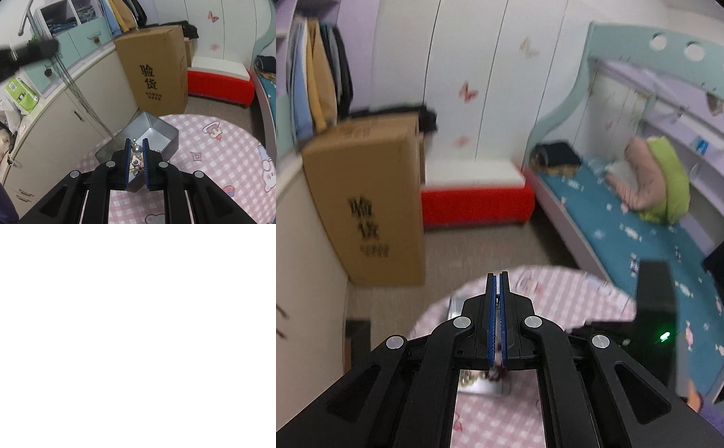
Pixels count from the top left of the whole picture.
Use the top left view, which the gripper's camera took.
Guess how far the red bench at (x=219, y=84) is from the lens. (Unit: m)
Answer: 0.909 meters
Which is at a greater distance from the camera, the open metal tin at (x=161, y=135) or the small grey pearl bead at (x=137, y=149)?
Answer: the open metal tin
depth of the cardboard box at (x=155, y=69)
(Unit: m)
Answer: 0.770 meters
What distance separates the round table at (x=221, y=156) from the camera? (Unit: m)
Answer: 0.190 meters
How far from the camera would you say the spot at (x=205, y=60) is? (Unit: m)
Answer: 1.039 meters
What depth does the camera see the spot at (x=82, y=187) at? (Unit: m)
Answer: 0.060 meters
